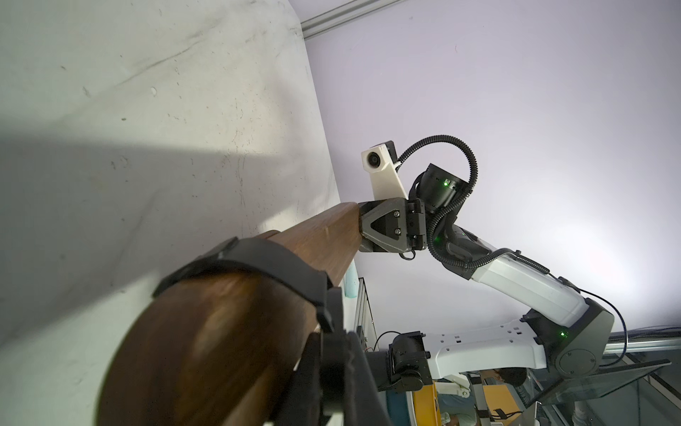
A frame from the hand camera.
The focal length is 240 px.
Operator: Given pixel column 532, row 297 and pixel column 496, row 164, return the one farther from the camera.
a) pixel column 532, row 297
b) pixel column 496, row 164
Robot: b) pixel column 496, row 164
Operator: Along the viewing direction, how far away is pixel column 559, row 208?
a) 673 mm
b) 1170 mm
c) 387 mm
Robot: a) 673 mm
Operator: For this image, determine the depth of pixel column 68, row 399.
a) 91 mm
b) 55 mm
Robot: a) 91 mm
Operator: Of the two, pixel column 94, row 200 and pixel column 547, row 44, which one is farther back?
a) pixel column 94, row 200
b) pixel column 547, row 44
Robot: b) pixel column 547, row 44
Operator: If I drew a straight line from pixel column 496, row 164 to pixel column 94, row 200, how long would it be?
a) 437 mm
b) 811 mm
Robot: b) 811 mm
